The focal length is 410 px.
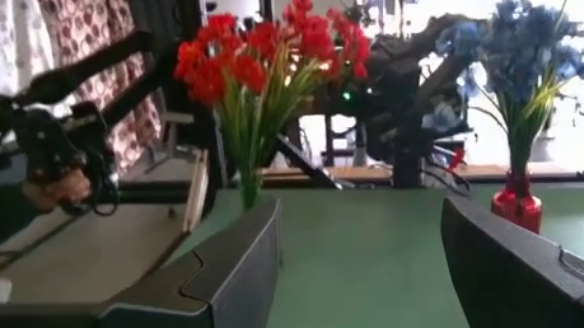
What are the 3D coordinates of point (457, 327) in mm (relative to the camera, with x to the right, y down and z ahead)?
(175, 173, 424)

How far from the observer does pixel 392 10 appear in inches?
179.66

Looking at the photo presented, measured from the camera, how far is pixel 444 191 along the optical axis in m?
0.735

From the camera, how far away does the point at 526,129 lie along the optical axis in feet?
1.419

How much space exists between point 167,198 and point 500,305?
32.19 inches

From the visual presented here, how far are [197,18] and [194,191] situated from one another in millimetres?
296

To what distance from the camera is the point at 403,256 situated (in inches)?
22.18

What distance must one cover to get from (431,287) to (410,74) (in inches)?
11.54

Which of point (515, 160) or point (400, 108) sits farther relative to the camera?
point (400, 108)

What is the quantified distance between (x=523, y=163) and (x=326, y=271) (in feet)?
0.927

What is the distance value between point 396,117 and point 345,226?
196 mm

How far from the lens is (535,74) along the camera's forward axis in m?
0.373

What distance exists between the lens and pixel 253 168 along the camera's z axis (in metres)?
0.527

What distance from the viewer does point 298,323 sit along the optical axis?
0.459 metres

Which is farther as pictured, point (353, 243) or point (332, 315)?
point (353, 243)

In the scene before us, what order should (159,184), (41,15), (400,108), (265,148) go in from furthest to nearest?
1. (41,15)
2. (159,184)
3. (400,108)
4. (265,148)

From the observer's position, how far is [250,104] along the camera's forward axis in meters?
0.476

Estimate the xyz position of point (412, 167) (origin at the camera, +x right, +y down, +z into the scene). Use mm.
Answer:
(219, 6, 725)

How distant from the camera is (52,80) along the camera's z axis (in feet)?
2.479

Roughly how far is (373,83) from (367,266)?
0.867 ft

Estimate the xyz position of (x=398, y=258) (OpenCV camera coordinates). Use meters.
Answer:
(0.148, 0.130, 0.558)

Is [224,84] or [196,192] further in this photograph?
[196,192]

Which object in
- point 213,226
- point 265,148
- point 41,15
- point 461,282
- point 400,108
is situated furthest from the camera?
point 41,15
